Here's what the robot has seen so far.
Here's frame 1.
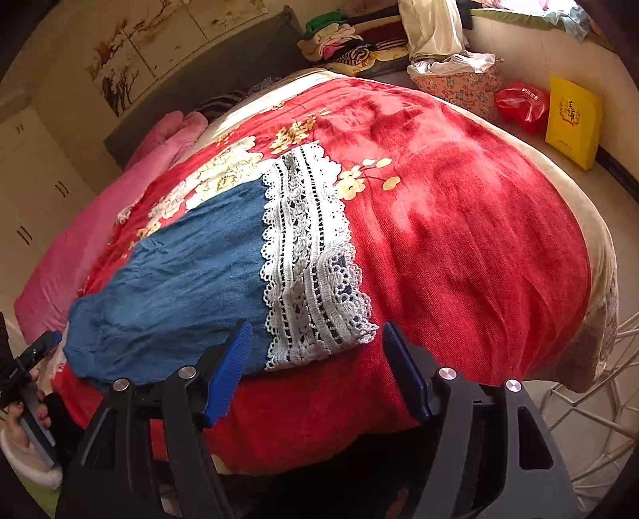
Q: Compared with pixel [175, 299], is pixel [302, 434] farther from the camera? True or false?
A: false
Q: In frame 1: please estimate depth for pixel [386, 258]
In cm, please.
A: 14.9 centimeters
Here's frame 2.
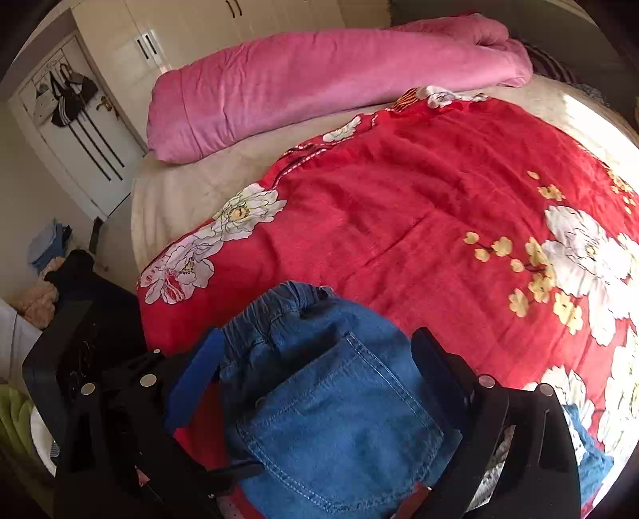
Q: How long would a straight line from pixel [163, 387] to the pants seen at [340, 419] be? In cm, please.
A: 10.2 centimeters
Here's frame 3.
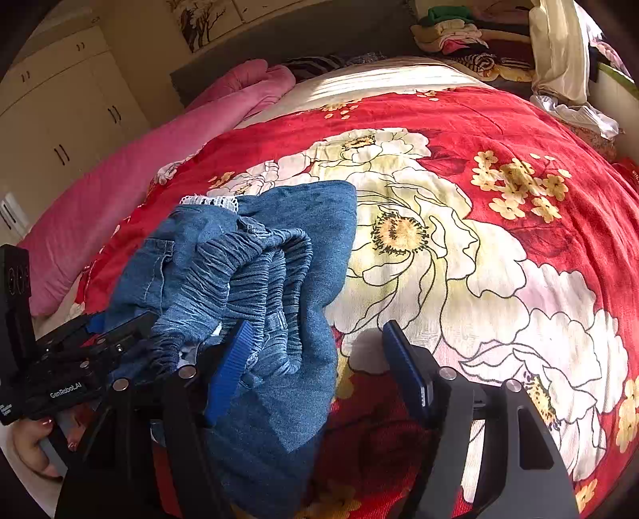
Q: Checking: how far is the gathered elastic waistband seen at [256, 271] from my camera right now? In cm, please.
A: 12.8 centimeters
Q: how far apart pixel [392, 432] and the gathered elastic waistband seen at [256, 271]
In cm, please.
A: 10.5 centimeters
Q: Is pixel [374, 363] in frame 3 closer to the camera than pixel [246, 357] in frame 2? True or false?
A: true
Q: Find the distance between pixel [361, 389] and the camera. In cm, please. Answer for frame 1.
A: 11.7 centimeters
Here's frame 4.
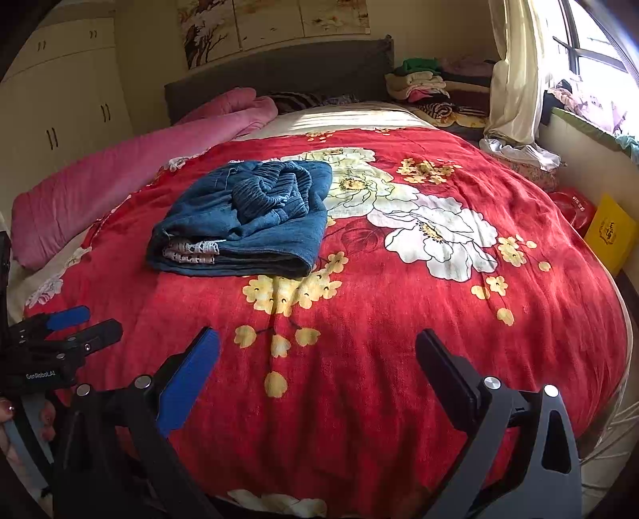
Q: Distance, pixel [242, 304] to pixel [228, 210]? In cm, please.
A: 9.5 centimeters
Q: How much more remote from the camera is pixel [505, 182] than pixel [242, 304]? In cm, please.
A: 8.7 centimeters
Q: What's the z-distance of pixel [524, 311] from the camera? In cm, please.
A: 14.4 centimeters
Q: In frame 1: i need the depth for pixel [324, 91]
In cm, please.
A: 48.7 centimeters
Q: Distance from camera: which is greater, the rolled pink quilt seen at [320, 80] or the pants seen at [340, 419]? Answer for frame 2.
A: the rolled pink quilt
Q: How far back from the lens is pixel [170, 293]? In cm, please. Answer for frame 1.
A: 21.3 centimeters
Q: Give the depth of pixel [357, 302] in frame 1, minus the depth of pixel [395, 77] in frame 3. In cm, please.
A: -44.9 centimeters
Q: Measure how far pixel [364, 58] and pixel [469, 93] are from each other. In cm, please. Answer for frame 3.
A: 133.2 centimeters
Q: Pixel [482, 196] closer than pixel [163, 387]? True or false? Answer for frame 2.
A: false
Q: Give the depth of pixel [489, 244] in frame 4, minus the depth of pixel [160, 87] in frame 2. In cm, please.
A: -15.6 centimeters
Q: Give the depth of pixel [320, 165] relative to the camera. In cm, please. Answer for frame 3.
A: 25.5 centimeters
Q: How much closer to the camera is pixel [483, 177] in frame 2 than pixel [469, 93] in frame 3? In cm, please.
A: 9.6 centimeters
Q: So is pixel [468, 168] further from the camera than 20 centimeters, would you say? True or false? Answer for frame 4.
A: true
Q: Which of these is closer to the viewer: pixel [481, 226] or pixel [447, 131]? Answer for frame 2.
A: pixel [481, 226]
